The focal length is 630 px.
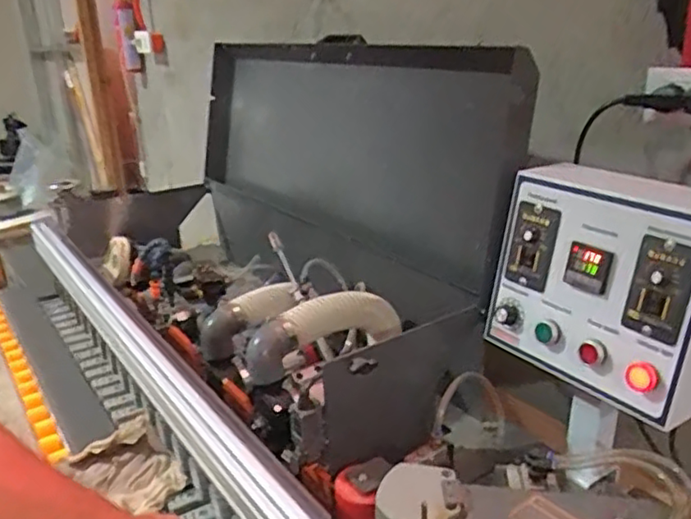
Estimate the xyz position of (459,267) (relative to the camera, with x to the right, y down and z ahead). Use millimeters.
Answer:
(158, 11, 875)

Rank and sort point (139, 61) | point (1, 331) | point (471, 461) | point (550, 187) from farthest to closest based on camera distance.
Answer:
1. point (139, 61)
2. point (1, 331)
3. point (471, 461)
4. point (550, 187)

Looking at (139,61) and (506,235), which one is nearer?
(506,235)

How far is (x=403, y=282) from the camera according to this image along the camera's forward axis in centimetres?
99.3

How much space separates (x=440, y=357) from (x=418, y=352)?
0.105 ft

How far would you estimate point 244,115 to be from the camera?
1342mm

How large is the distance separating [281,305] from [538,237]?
1.580 ft

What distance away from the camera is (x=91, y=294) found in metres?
1.045

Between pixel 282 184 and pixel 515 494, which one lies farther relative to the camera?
pixel 282 184

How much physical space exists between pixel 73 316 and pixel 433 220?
724mm

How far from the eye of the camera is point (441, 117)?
930 mm

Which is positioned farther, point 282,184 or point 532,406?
point 282,184

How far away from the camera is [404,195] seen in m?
1.012

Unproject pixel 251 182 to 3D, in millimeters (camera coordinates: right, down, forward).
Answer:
(-199, -163, 1346)

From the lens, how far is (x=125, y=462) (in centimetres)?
81.4

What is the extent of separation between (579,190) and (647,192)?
6.5cm

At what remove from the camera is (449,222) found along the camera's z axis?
0.912 m

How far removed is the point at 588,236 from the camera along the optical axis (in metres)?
0.665

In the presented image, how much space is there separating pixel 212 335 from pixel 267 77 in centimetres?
56.0

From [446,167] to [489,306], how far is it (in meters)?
0.239

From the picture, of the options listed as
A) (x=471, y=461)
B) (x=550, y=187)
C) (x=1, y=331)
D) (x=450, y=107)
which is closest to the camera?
(x=550, y=187)

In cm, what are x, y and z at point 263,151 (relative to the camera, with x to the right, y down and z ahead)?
(-16.8, -22.2, 130.5)

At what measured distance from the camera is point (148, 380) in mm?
814
